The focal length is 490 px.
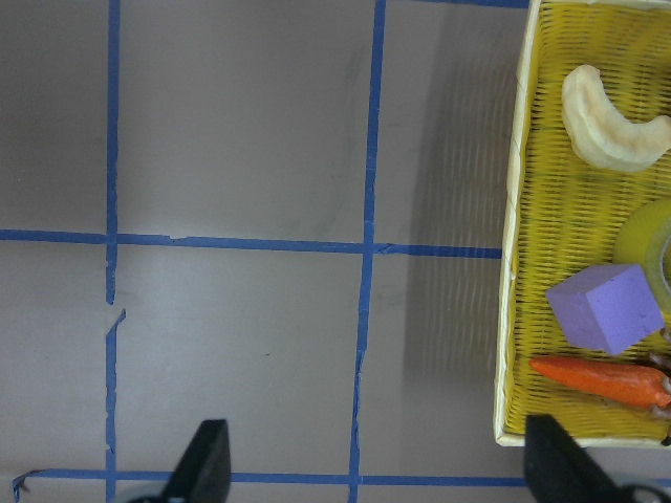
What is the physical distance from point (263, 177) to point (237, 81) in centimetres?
9.1

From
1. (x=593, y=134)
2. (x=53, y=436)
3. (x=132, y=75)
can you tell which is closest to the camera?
(x=593, y=134)

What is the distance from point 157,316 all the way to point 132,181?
0.13m

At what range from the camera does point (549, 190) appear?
1.516 feet

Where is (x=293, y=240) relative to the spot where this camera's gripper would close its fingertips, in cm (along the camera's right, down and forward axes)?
(-5.4, -7.0, 30.3)

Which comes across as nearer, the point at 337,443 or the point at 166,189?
the point at 166,189

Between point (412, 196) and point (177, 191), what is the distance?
0.725 ft

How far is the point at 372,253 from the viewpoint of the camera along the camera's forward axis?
468 millimetres

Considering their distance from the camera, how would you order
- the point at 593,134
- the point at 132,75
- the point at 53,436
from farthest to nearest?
1. the point at 53,436
2. the point at 132,75
3. the point at 593,134

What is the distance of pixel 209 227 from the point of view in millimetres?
459

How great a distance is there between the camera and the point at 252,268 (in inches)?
18.29

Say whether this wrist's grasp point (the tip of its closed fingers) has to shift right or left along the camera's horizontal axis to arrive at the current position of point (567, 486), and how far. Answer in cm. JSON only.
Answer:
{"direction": "right", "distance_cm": 4.4}

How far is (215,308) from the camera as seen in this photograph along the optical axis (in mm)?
467

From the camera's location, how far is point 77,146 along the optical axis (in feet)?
1.47

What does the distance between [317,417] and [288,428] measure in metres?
0.03

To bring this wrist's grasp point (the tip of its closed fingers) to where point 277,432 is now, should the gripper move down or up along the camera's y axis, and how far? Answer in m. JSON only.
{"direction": "down", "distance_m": 0.120}

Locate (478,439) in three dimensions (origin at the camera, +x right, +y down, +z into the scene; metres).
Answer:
(0.143, 0.188, 0.491)

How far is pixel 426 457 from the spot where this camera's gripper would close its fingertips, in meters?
0.37

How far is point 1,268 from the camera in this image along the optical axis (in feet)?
1.50

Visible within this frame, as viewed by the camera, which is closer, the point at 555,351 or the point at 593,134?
the point at 593,134

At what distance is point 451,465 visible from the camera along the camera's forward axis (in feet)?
1.61

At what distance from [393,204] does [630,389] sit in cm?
27.7

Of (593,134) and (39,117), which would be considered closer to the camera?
(593,134)

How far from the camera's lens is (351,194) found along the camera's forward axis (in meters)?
0.46

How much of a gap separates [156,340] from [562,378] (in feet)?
1.27

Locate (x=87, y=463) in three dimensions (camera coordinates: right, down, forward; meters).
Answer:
(-0.246, 0.208, 0.478)

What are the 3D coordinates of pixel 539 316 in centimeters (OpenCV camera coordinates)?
(19.5, 6.2, 47.0)
